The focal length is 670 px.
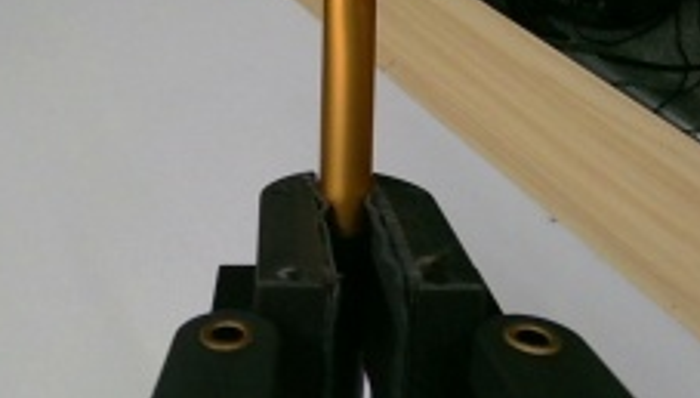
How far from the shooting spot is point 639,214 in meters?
0.314

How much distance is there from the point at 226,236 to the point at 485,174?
116mm

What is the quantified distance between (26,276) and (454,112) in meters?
0.222

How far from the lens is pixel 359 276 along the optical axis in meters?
0.096

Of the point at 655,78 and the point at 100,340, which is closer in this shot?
the point at 100,340

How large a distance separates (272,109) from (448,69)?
0.107 meters

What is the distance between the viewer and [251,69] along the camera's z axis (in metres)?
0.344

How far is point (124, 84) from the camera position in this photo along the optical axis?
34.2 centimetres

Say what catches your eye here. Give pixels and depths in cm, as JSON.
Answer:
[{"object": "small brush", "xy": [346, 69], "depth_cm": 9.3}]

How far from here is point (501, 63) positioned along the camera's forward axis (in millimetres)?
376

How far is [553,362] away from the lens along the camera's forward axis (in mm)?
68

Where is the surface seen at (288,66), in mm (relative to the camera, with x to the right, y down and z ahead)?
(-32, -69, 344)

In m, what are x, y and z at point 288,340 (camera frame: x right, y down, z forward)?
(-0.007, 0.016, 0.076)

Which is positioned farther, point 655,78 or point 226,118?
point 655,78

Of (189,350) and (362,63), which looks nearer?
(189,350)

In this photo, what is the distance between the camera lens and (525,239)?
282 millimetres

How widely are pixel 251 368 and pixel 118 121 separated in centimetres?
28.7

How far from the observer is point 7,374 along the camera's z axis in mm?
245
